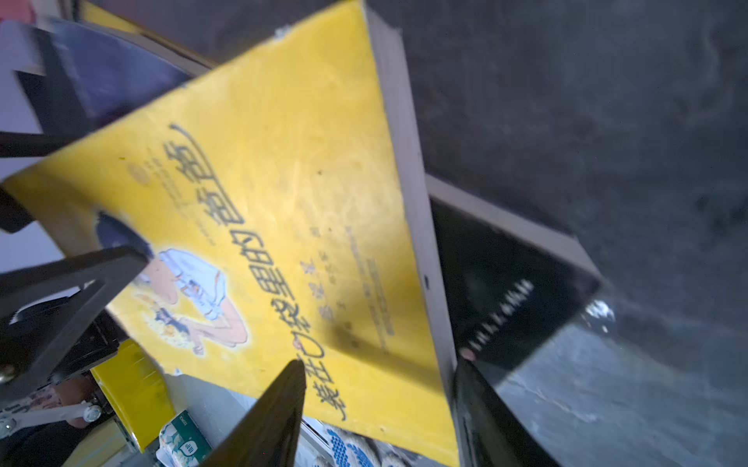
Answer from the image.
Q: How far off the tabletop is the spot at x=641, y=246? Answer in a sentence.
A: It's 0.0 cm up.
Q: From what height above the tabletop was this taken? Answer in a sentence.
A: The camera is at 10.9 cm.
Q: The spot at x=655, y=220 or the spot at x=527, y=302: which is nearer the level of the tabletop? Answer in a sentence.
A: It's the spot at x=655, y=220.
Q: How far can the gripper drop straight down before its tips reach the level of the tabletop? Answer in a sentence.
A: The tips are 5.3 cm up.
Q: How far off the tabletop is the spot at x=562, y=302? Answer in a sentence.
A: Its height is 2.6 cm.
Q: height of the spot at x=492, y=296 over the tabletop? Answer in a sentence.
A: It's 3.0 cm up.
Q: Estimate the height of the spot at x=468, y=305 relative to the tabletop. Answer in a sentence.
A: It's 3.0 cm up.
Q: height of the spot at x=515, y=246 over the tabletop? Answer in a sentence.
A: Its height is 2.9 cm.
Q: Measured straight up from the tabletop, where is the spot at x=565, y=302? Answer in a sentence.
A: Its height is 2.6 cm.
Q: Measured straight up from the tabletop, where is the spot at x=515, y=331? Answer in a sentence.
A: Its height is 2.8 cm.
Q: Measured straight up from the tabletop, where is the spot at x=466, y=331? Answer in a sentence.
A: It's 3.0 cm up.
